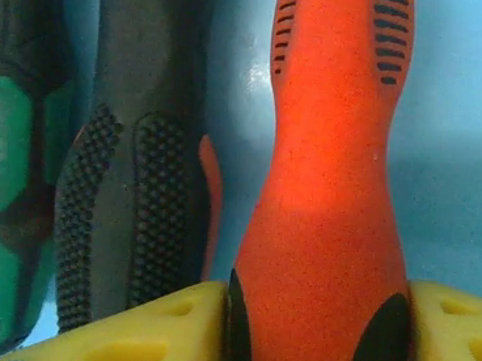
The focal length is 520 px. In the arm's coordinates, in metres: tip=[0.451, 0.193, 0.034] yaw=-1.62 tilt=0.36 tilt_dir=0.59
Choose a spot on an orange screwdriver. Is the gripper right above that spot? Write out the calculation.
Orange screwdriver: pixel (332, 122)
Spot straight below the gripper: (315, 308)
Offset right in the image ~ 0.005 m
Offset up in the image ~ 0.036 m
Image right, in the arm's axes = (cos(yaw), sin(yaw)) = (cos(-1.62), sin(-1.62)) = (-0.049, -0.999)
Image up, in the arm's axes = (-sin(yaw), cos(yaw)) = (0.999, -0.049)
Move = offset right * image right + offset up * image up = 0.005 * (-0.049, -0.999) + 0.036 * (0.999, -0.049) = (0.036, -0.007) m
Target = tip + move = (0.451, 0.193) + (0.036, -0.007) = (0.487, 0.186) m
Length of the move = sqrt(0.036**2 + (-0.007)**2) = 0.037 m
Lined up (within 0.02 m)? 0.037 >= 0.02, so no
